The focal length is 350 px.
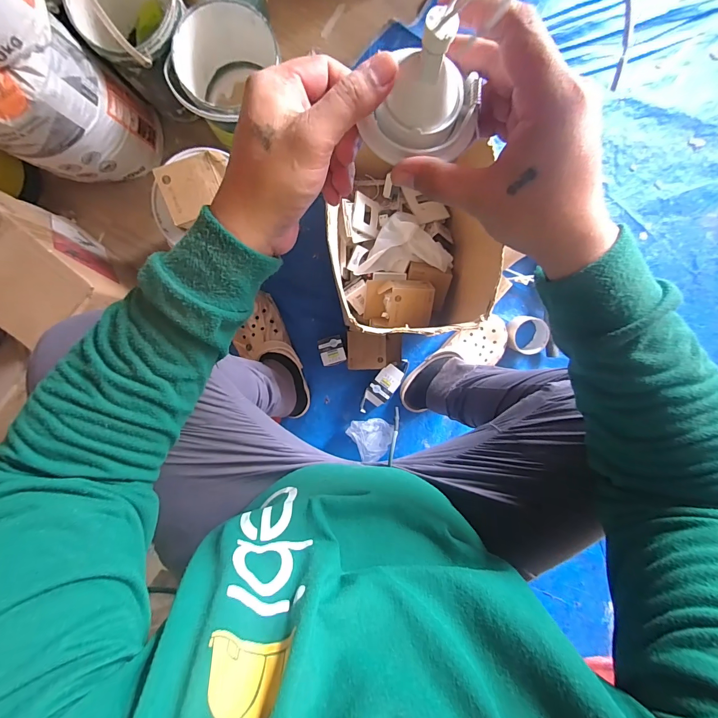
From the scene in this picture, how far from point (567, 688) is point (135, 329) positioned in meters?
0.332

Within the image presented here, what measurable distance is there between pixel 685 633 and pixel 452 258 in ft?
2.065

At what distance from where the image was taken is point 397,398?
0.816 m

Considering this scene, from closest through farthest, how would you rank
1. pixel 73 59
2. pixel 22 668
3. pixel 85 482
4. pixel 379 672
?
pixel 22 668 < pixel 379 672 < pixel 85 482 < pixel 73 59

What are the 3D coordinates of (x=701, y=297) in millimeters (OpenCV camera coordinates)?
(858, -153, 885)

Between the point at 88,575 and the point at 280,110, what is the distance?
28.4cm

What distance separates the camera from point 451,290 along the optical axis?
74.3 centimetres

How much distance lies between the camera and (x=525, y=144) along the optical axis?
7.84 inches

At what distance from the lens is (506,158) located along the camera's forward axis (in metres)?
0.207

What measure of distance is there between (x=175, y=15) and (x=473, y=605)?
871 mm

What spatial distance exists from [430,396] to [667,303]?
0.501m

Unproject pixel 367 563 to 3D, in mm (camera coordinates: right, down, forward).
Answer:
(7, 182, 315)

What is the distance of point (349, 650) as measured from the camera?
0.769ft

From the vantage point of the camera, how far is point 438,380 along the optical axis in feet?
2.313

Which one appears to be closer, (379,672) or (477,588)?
(379,672)

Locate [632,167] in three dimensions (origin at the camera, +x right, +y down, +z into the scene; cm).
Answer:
(65.4, -45.7, 84.3)

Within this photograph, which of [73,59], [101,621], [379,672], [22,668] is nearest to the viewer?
[22,668]

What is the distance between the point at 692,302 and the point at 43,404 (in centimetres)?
123.9

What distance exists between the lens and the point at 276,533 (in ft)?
1.052

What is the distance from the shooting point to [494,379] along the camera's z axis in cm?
54.0

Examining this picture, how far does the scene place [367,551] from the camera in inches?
12.57

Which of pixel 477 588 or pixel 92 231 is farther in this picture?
pixel 92 231

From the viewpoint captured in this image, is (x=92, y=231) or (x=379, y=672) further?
(x=92, y=231)
